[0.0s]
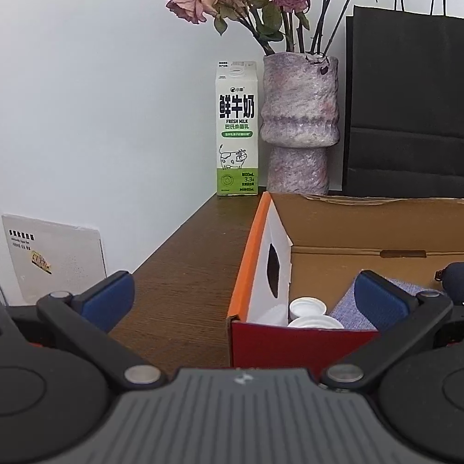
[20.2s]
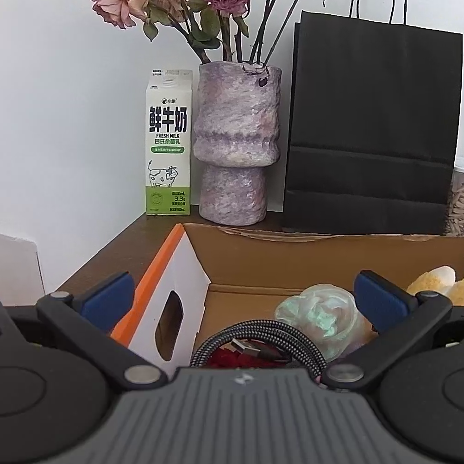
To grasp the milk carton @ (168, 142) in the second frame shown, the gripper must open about 70 millimetres.
